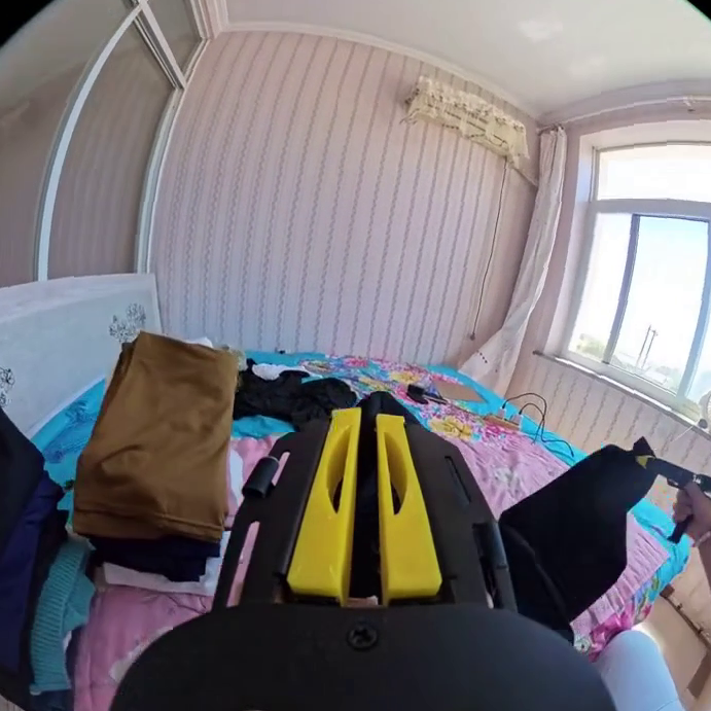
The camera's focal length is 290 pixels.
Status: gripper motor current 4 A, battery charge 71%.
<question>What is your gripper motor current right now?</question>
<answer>My gripper motor current is 4 A.</answer>
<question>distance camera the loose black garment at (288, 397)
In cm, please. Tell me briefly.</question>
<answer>The loose black garment at (288, 397) lies at roughly 129 centimeters from the camera.</answer>
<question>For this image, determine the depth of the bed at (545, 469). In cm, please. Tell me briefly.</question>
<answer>The bed at (545, 469) appears at a camera distance of 101 centimeters.</answer>
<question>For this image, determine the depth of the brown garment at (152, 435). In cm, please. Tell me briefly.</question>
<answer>The camera is separated from the brown garment at (152, 435) by 39 centimeters.</answer>
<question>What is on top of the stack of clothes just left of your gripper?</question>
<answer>A folded brown garment</answer>
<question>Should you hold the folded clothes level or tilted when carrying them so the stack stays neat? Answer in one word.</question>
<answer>Level</answer>
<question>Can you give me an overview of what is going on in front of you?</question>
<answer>I'm over a bed with a colorful floral cover in a bright bedroom, with folded clothes stacked on the left and some loose dark clothing further back. On the right, a hand holds a black tool that is gripping a dark piece of fabric. Behind the bed are a striped wallpapered wall and a window with a pale curtain.</answer>
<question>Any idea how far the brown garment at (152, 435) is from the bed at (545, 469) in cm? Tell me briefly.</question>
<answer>The estimated distance from the bed at (545, 469) to the brown garment at (152, 435) is 135 centimeters.</answer>
